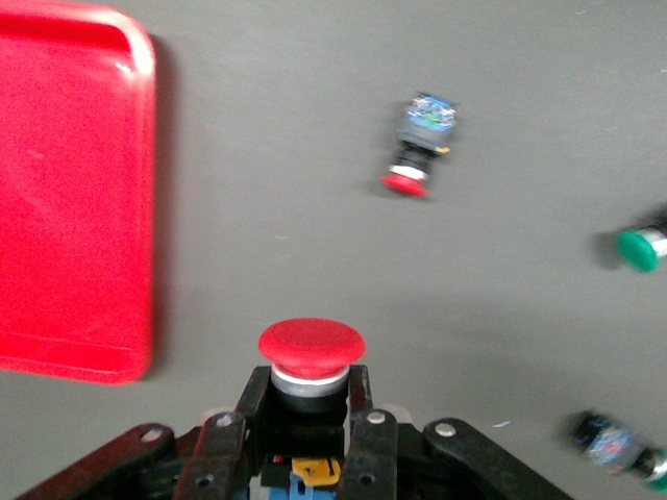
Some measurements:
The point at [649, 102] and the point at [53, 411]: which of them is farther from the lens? point at [53, 411]
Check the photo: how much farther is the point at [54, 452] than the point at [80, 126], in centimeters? 7.6
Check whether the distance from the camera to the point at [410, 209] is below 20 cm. No.
